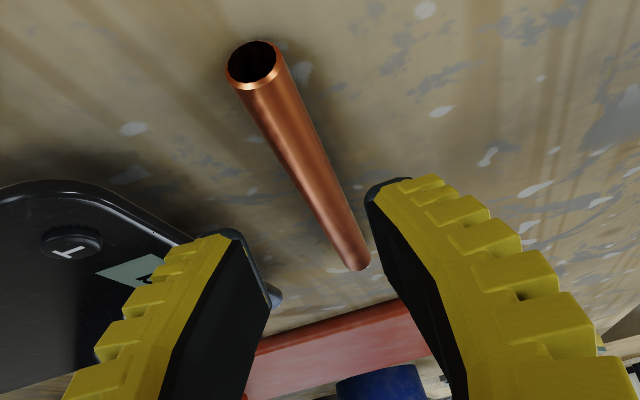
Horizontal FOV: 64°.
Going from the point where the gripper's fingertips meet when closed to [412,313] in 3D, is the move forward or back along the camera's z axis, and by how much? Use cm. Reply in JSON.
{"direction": "back", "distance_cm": 1.8}

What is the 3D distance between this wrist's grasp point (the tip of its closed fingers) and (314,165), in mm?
35

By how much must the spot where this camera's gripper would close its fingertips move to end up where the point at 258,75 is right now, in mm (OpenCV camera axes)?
(-16, -50, -1)

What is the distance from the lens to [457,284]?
0.089 m

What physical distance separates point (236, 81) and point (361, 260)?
5.73 inches

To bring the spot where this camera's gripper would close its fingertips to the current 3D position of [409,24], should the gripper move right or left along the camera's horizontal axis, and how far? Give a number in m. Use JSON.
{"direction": "right", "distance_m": 0.025}

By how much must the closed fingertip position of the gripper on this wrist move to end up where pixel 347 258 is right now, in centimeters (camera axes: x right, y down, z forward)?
(1.4, 1.2, 10.4)

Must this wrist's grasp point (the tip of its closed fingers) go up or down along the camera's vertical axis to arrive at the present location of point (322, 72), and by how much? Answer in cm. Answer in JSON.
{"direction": "up", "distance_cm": 5.2}

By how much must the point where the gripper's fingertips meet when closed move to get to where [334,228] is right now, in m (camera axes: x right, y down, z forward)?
(0.007, -0.004, 0.068)

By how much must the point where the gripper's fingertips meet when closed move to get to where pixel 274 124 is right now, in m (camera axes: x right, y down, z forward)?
(-0.011, -0.036, -0.003)

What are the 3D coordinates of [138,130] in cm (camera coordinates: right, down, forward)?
(-5.3, -2.0, 15.0)

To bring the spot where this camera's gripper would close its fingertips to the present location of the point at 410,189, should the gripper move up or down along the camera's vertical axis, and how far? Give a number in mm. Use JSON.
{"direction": "up", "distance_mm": 19}

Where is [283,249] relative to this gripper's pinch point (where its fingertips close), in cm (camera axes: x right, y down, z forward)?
(-1.7, 0.9, 11.5)

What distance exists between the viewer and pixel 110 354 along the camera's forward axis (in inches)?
4.09

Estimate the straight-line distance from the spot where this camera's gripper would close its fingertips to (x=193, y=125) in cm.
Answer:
5.5

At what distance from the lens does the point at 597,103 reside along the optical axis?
19.3cm

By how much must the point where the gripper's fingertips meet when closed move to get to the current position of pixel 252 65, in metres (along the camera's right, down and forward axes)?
(-0.017, -0.051, -0.005)

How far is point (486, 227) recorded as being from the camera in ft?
0.328
